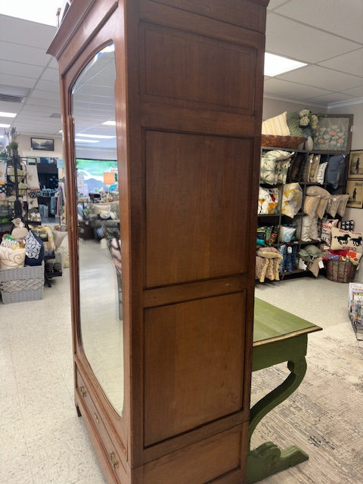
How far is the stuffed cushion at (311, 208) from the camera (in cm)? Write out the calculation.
Opposite edges: (315, 195), (310, 217)
True size ≈ 35.1 cm
Apparent size = √((315 − 310)² + (217 − 195)²) = 23 px
Focal length ≈ 340 px
Distance from the camera = focal length × true size / apparent size = 340 × 35.1 / 23 = 518.9 cm
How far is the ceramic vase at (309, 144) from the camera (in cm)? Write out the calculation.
Opposite edges: (309, 136), (308, 150)
True size ≈ 23.2 cm
Apparent size = √((309 − 308)² + (150 − 136)²) = 14 px
Distance from the camera = focal length × true size / apparent size = 340 × 23.2 / 14 = 563.4 cm
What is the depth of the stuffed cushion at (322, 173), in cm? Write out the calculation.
Opposite edges: (324, 162), (320, 184)
True size ≈ 37.1 cm
Apparent size = √((324 − 320)² + (184 − 162)²) = 22 px
Distance from the camera = focal length × true size / apparent size = 340 × 37.1 / 22 = 573.4 cm
